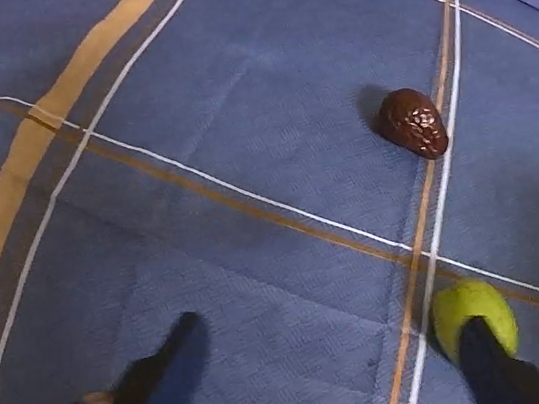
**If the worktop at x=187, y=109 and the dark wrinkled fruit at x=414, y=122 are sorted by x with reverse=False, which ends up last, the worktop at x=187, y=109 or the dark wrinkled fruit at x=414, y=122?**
the dark wrinkled fruit

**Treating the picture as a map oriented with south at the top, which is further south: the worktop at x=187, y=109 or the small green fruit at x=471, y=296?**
the worktop

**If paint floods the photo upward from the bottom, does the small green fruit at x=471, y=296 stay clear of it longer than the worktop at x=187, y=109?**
no

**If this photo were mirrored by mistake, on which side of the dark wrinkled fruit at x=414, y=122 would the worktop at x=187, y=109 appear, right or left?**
right

